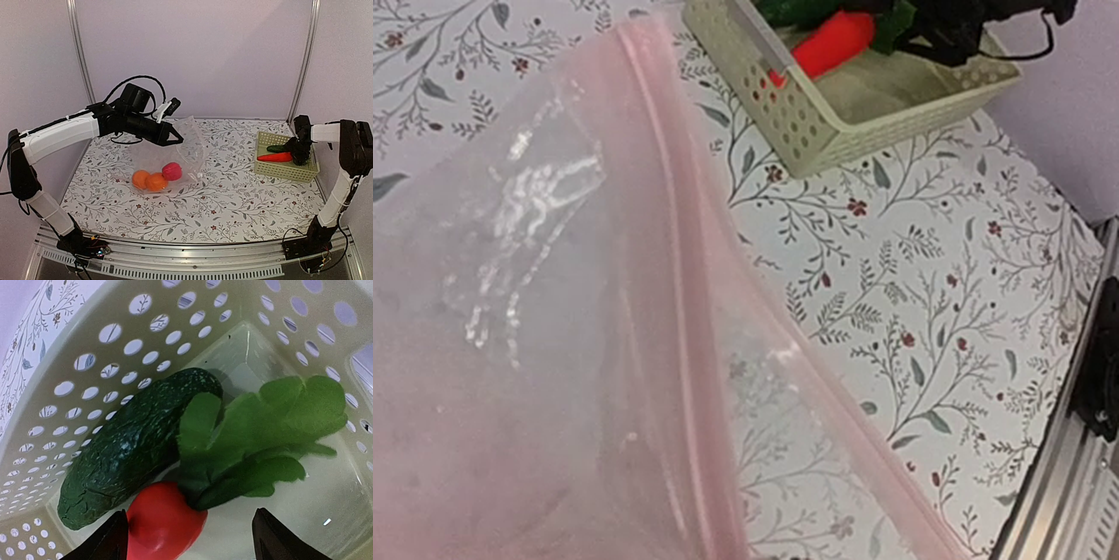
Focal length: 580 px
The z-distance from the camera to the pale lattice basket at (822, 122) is 0.40 metres.
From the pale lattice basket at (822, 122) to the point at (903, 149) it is 0.16 metres.
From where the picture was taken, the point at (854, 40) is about 0.49 metres away.
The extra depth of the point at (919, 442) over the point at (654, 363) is 0.06 metres.
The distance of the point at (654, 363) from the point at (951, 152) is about 0.38 metres.
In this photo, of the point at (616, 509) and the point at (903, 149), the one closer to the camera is the point at (616, 509).
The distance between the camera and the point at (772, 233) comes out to 0.43 metres.
